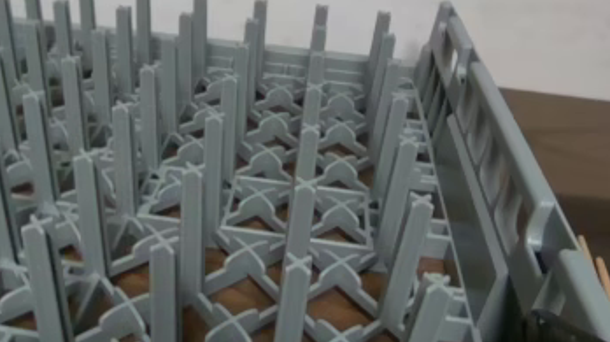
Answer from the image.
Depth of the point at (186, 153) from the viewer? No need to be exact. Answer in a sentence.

From the viewpoint of this photo, the point at (186, 153) is 409 millimetres away.

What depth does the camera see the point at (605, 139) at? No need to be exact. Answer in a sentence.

The point at (605, 139) appears at a camera distance of 548 millimetres.

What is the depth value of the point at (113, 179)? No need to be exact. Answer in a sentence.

The point at (113, 179) appears at a camera distance of 366 millimetres.

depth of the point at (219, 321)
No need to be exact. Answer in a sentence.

The point at (219, 321) appears at a camera distance of 291 millimetres.

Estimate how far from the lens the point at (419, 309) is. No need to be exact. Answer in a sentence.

Judging by eye, the point at (419, 309) is 228 millimetres from the camera.

